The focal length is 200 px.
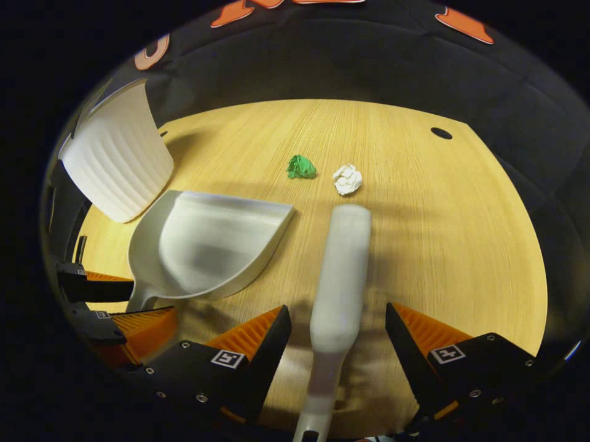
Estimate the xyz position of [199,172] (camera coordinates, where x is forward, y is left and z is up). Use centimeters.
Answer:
(34.5, 18.3, 10.6)

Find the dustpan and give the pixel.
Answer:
[213,245]

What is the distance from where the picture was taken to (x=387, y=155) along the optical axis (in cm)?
30.3

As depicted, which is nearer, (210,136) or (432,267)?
(432,267)

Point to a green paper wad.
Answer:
(300, 167)

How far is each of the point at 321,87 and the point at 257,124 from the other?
25.0 cm

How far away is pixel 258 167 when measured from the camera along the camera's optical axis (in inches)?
12.62

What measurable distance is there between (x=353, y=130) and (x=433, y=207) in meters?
0.242

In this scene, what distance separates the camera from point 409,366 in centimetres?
6.9

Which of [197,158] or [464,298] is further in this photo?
[197,158]

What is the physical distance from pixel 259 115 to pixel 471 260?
566 mm

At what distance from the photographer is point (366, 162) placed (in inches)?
11.62

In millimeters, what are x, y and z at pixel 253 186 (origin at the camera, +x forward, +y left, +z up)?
(294, 62, 59)

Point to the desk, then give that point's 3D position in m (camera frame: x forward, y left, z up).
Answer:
(459, 245), at (0.191, -0.204, -0.030)

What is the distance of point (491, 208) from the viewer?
0.700ft

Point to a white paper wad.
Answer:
(347, 179)

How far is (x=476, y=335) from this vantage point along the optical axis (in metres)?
0.121

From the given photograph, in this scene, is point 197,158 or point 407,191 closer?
point 407,191

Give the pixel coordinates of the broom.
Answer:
[342, 264]

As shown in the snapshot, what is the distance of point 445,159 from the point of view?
28.8 cm

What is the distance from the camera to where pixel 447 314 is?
14.8cm

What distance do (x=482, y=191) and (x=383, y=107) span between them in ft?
1.247
